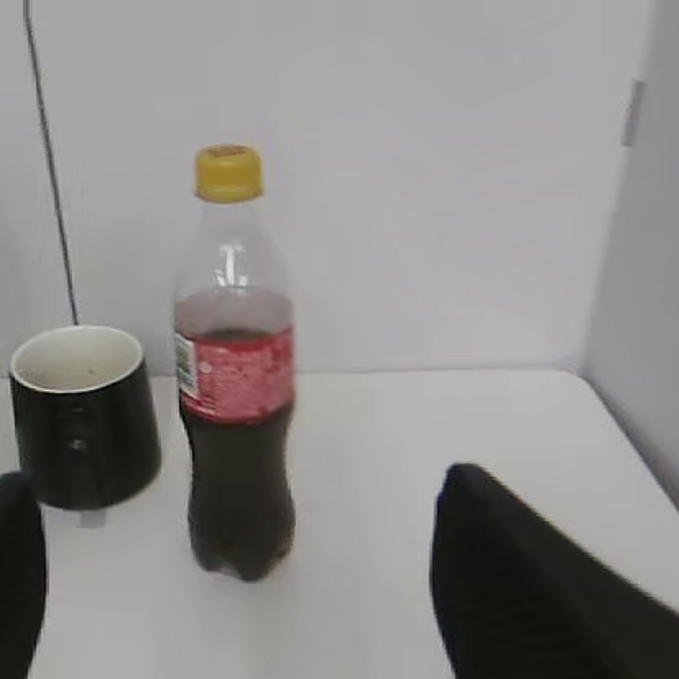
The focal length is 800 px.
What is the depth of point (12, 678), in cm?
10.6
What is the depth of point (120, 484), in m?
0.480
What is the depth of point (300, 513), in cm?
46.6
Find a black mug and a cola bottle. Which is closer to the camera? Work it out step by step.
Black mug: at (84, 411), depth ~ 45.5 cm
Cola bottle: at (234, 313), depth ~ 35.8 cm
Comparison: 35.8 < 45.5
Answer: cola bottle
